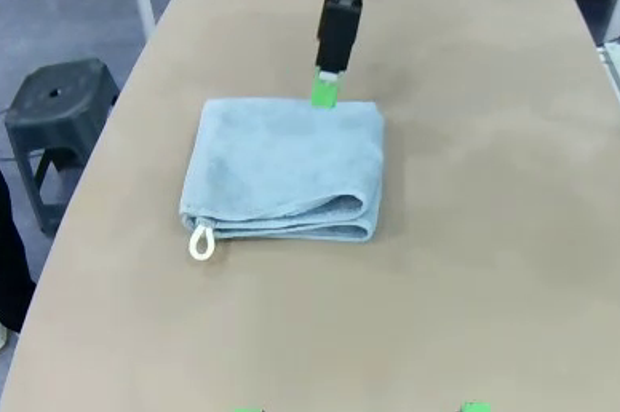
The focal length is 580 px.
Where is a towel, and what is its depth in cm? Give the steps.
Pixel: (278, 166)
Endpoints: (186, 179), (381, 179)
Apparent size = 381 − 186 = 195 px
Actual size ≈ 18.7 cm
Depth = focal length × actual size / apparent size = 580 × 18.7 / 195 = 55.6 cm
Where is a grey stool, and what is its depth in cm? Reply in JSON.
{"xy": [55, 118], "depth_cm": 126.9}
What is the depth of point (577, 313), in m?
0.475
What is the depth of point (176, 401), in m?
0.422
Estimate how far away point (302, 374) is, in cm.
43.9
